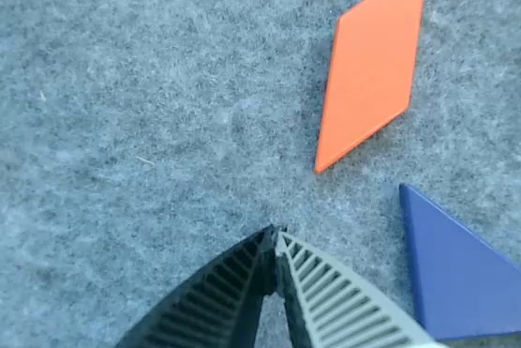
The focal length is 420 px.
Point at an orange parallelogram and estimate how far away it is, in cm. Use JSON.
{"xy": [373, 55], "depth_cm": 12.6}
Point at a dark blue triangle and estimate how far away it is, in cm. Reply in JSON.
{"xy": [471, 293], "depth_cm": 12.0}
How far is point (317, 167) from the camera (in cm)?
12.5
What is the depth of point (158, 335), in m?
0.08
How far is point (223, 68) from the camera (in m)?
0.14
